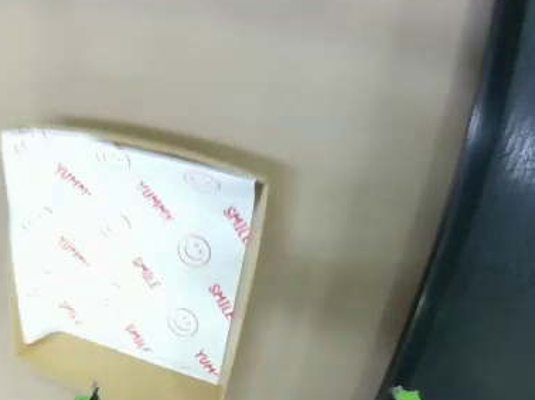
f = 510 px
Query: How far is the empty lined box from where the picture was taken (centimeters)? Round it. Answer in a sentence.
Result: Measured from the camera, the empty lined box is 28 cm away.
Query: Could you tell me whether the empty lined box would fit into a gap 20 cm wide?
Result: Yep
